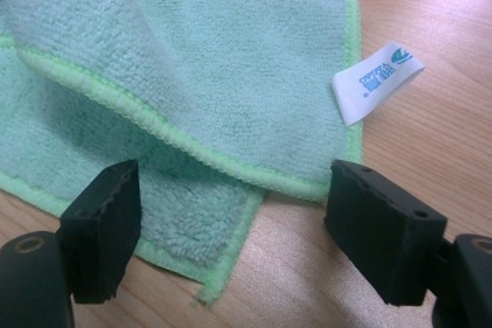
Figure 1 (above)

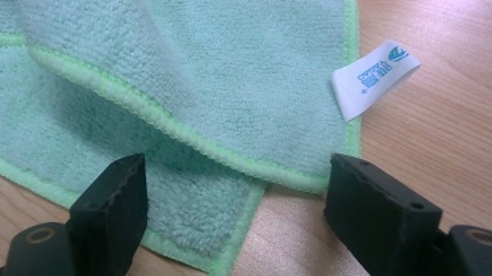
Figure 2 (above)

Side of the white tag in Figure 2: right.
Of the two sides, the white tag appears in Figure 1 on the right.
